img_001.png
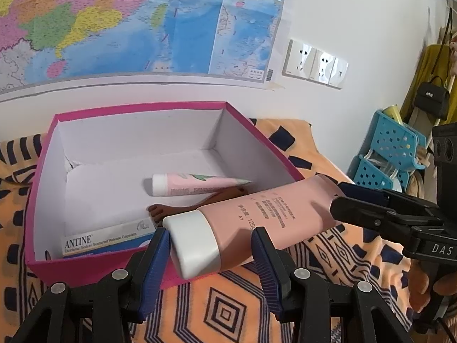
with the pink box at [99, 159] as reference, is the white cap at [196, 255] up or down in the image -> Down
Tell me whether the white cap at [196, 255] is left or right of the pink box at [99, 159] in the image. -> Right
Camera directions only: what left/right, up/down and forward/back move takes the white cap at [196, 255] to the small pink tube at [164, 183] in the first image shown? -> Left: 5.7 centimetres, up: 3.2 centimetres, forward: 18.8 centimetres
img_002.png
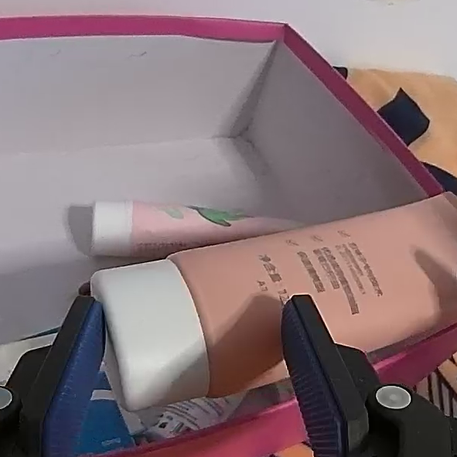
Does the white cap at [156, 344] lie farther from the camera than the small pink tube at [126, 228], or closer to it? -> Closer
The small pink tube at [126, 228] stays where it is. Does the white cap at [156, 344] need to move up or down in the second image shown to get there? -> Up
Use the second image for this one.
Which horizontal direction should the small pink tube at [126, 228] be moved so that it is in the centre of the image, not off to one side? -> Right
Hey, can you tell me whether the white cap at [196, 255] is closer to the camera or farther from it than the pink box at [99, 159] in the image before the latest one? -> Closer
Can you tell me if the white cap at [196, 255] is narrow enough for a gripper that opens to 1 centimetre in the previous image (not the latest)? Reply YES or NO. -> NO
